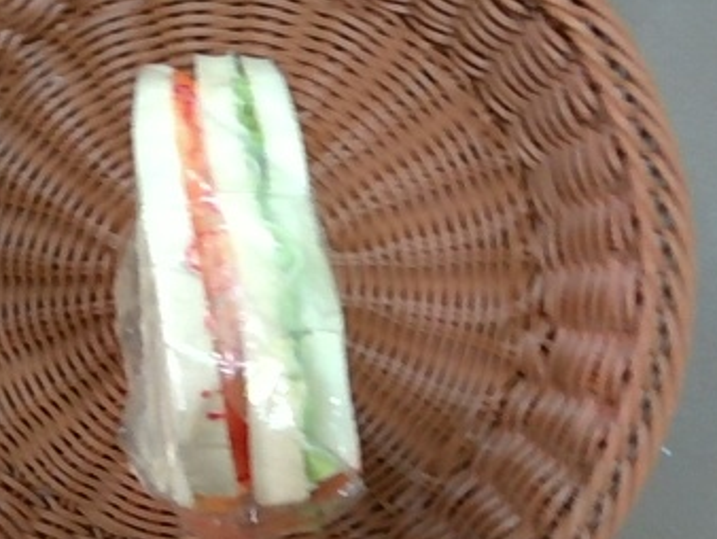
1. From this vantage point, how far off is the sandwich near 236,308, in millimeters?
about 209 millimeters
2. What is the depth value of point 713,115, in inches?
about 12.3 inches
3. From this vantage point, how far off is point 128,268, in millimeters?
about 269 millimeters
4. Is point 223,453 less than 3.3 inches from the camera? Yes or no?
no
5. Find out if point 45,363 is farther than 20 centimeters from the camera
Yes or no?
yes
